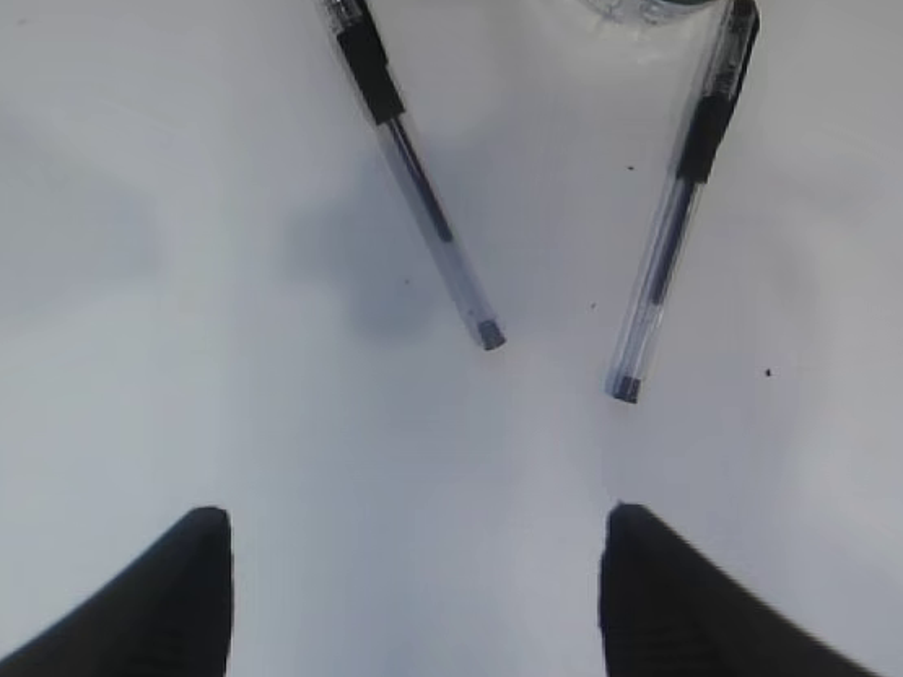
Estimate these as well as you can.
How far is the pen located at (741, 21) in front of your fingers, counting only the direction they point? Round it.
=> 21 cm
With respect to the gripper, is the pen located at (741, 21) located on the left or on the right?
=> right
